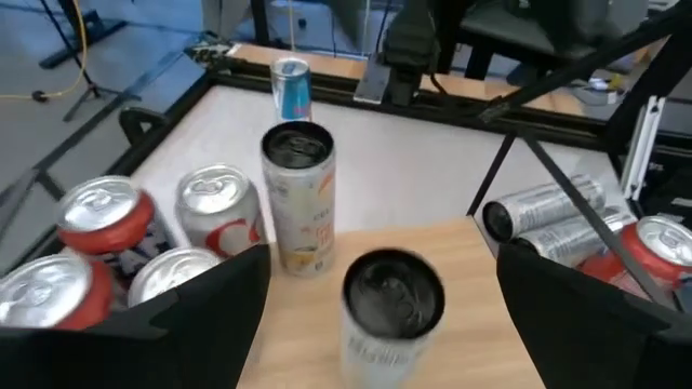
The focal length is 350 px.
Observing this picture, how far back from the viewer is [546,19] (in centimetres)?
79.2

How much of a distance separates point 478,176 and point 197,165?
0.424 m

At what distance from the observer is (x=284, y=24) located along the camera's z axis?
2.542 m

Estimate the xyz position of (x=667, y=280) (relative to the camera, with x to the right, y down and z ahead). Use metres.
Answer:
(0.285, 0.074, 0.310)

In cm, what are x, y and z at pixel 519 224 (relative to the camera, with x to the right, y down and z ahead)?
(20.4, 3.1, 41.7)

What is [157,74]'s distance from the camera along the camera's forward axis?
2.227 m

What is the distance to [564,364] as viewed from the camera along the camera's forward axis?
0.254ft

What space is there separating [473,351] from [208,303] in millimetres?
303

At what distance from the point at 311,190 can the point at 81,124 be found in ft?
7.134

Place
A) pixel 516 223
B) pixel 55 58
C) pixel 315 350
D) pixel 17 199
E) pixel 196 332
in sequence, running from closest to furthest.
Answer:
1. pixel 196 332
2. pixel 17 199
3. pixel 315 350
4. pixel 516 223
5. pixel 55 58

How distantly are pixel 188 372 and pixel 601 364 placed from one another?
0.079 metres

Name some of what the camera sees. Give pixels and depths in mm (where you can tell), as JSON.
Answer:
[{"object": "dark-topped can", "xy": [394, 297]}, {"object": "blue can", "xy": [289, 88], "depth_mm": 468}]

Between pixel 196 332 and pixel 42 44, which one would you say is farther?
pixel 42 44

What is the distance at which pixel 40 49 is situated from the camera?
2.359m

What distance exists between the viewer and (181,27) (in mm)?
2692

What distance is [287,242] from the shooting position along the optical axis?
0.316 m

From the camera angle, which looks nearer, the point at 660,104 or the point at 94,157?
the point at 660,104

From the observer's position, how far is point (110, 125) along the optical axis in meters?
1.876
